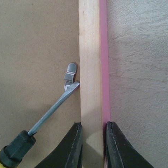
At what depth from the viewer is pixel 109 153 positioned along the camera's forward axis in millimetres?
71

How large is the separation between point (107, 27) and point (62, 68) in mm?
49

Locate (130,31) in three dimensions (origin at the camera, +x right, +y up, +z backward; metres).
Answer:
(0.034, 0.038, -0.097)

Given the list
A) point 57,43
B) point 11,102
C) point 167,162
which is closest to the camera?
point 167,162

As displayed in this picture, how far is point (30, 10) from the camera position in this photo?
129mm

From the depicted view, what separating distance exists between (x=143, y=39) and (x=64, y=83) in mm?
69

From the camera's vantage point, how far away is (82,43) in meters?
0.091

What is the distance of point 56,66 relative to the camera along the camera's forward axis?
0.117 metres

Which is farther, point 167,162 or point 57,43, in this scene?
point 57,43

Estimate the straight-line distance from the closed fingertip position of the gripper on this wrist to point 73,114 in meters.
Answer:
0.024

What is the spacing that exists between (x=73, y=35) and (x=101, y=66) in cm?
4.2

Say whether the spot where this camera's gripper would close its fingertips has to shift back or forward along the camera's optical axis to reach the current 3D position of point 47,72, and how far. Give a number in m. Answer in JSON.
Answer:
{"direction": "forward", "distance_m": 0.025}

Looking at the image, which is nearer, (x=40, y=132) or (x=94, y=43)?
(x=94, y=43)

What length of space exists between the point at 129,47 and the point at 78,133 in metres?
0.068

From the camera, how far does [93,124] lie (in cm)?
8.5

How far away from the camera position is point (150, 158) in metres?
0.090

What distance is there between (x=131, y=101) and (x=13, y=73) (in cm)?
11.2

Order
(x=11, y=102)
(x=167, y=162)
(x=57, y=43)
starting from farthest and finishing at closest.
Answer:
(x=11, y=102), (x=57, y=43), (x=167, y=162)

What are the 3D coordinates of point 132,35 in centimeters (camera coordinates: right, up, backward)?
(3.5, 3.5, -9.7)

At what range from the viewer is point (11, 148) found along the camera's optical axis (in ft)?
0.290

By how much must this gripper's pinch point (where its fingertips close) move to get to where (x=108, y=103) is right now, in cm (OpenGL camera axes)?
(1.0, 1.9, -0.3)

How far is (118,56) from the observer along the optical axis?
0.100m

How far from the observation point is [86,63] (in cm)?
8.9

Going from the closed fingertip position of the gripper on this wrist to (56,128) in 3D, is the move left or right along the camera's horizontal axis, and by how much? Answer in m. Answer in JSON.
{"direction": "left", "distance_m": 0.030}

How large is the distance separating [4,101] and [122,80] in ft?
0.382

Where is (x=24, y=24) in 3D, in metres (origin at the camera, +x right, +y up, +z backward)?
(-0.056, 0.056, -0.132)
